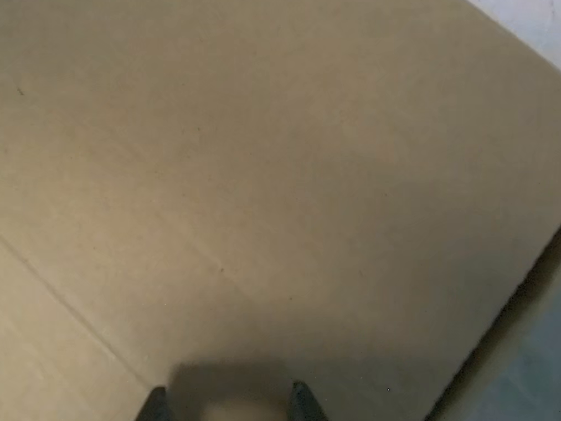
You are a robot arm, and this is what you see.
Shift needed to aim at the cardboard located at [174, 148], excluding any forward motion?
Left 14 mm; up 48 mm.
Distance the end effector must still advance to draw level with the cardboard?
Approx. 41 mm.
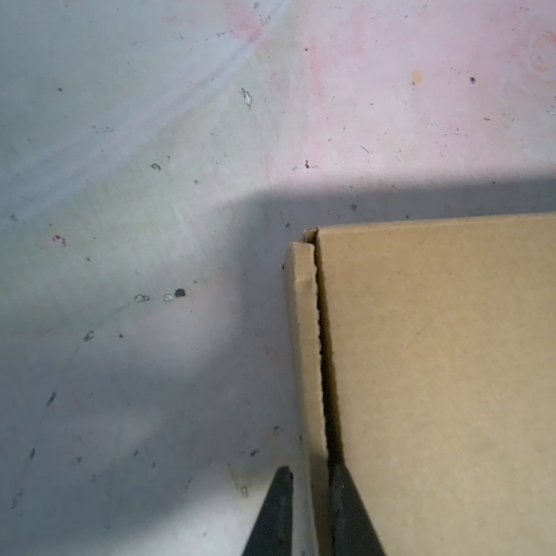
Shift needed to aim at the cardboard located at [546, 384], excluding any forward motion?
Right 86 mm; up 8 mm.
Distance the end effector must still advance to draw level with the cardboard located at [546, 384]?
Approx. 28 mm.
